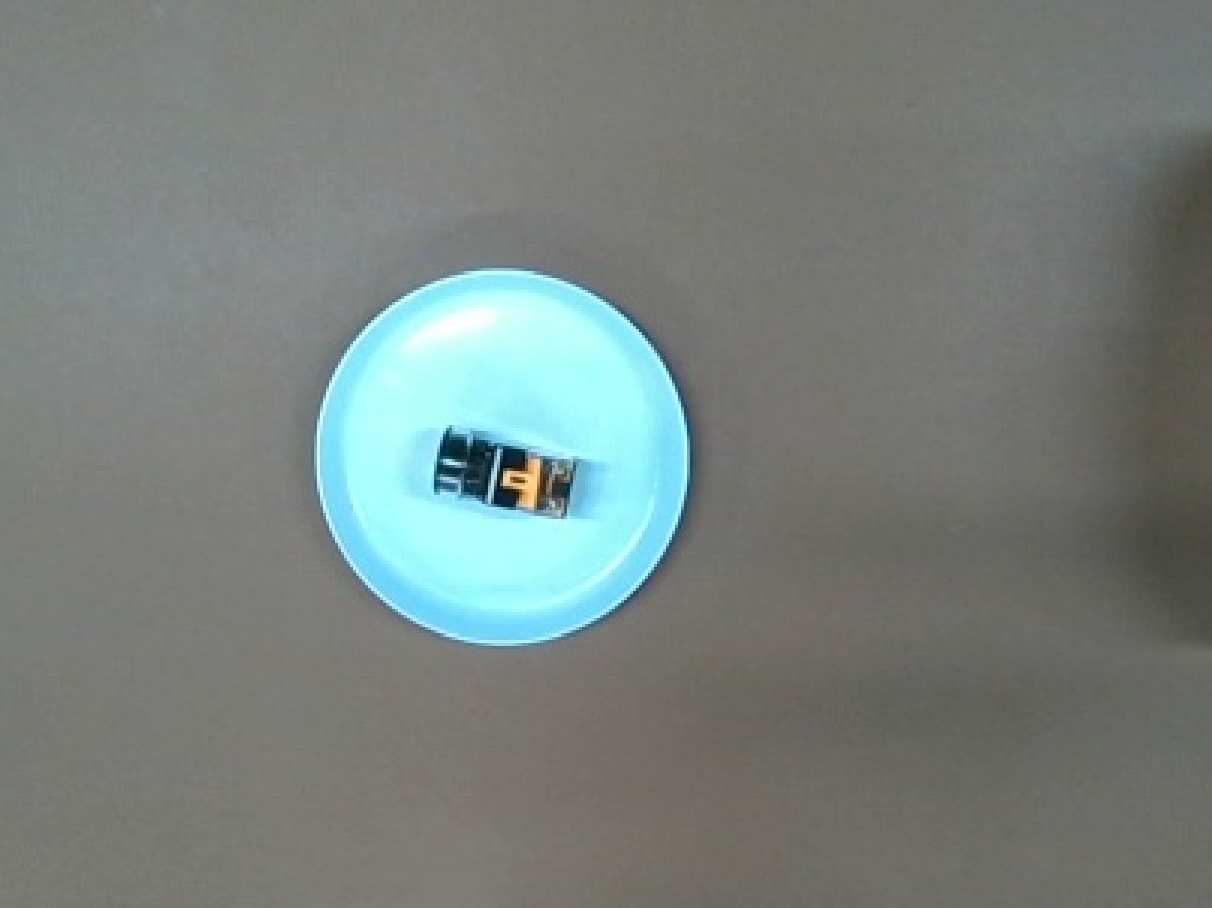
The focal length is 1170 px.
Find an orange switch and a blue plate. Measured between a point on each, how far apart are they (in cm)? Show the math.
Orange switch: at (505, 475), depth ~ 56.1 cm
Blue plate: at (435, 577), depth ~ 60.6 cm
Gap across the image ~ 6.4 cm
Depth gap = 60.6 - 56.1 = 4.5 cm
Distance = sqrt(gap across the image**2 + depth gap**2) = sqrt(6.4**2 + 4.5**2) = 7.8 cm
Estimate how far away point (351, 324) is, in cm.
59.1
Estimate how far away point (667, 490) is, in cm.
58.2
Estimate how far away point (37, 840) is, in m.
0.639
